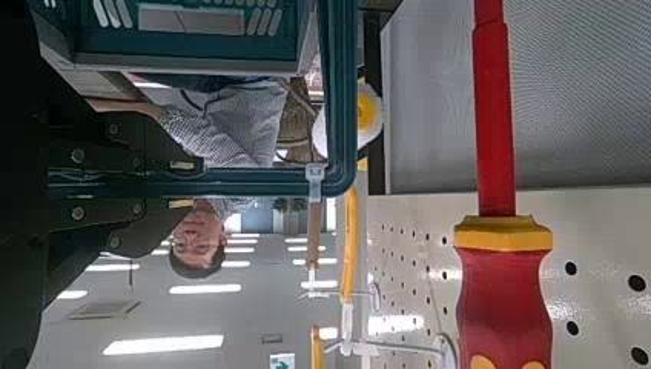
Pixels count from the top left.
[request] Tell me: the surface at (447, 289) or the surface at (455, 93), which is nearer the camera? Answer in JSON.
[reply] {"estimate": "surface at (447, 289)"}
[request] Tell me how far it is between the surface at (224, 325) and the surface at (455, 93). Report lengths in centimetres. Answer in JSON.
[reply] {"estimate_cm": 420.6}
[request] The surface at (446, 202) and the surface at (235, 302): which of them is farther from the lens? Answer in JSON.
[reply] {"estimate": "surface at (235, 302)"}
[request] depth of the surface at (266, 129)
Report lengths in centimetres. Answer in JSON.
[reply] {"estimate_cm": 119.8}
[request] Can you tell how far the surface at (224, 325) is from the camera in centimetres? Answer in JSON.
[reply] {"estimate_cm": 392.2}
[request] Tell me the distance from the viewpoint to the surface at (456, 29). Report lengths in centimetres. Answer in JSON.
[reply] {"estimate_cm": 31.7}
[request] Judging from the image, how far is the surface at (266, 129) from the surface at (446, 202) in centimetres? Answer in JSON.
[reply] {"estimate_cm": 99.7}
